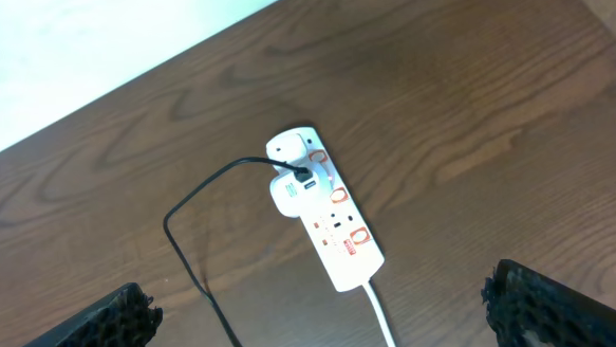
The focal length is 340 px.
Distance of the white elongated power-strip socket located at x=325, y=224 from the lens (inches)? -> 16.0 inches
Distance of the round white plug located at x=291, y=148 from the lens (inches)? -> 16.8 inches
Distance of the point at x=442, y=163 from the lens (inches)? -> 16.8 inches
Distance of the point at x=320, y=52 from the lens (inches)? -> 19.2 inches
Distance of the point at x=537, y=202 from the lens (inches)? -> 15.6 inches
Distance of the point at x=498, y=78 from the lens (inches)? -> 17.2 inches
